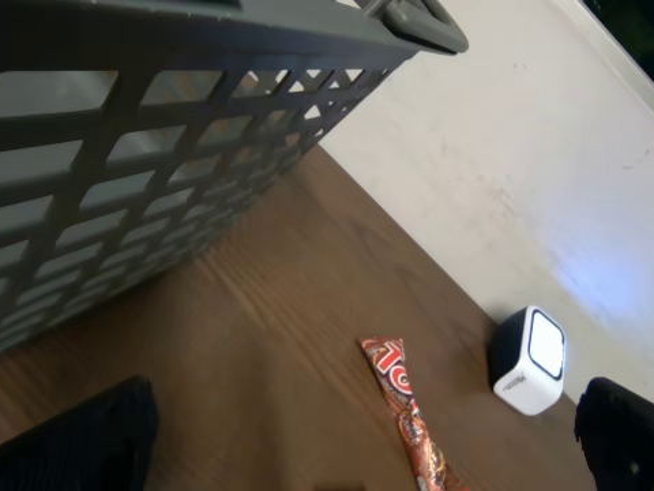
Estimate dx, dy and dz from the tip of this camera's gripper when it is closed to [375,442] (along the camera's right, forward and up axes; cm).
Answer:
(3.7, 29.9, -14.3)

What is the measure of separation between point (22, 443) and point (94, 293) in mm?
208

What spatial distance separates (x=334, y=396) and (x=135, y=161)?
1.019 ft

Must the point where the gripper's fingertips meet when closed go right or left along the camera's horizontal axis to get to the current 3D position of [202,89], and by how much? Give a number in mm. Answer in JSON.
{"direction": "left", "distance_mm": 42}

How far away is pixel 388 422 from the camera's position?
41.8cm

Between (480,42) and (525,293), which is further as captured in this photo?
(525,293)

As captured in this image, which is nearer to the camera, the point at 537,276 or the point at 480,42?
the point at 480,42

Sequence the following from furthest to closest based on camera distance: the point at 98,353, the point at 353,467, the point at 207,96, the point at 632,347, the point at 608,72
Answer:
the point at 632,347 → the point at 608,72 → the point at 353,467 → the point at 98,353 → the point at 207,96

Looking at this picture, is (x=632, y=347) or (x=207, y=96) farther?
(x=632, y=347)

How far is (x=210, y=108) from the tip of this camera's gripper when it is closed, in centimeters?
9.8

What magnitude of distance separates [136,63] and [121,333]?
26.5cm

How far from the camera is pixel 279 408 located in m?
0.36

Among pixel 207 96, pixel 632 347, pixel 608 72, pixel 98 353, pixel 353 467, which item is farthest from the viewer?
pixel 632 347

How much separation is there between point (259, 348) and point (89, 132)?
11.46 inches

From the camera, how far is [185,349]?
13.27 inches

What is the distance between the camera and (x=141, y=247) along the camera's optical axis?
22.9 cm

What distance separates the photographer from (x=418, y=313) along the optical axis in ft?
1.84

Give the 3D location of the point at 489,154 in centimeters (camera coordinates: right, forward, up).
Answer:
(22.5, 59.4, 12.5)

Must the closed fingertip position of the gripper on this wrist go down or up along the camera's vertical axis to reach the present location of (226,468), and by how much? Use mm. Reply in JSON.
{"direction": "down", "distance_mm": 116}

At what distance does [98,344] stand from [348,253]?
0.30 meters

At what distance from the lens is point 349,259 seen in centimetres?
53.7

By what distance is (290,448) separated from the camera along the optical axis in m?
0.34

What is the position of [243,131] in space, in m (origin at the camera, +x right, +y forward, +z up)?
(-0.032, 0.176, 0.044)

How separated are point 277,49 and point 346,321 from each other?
0.38 metres

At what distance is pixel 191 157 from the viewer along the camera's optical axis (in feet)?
0.54

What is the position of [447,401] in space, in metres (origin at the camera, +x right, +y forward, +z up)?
(0.137, 0.491, -0.177)

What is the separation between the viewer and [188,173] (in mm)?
182
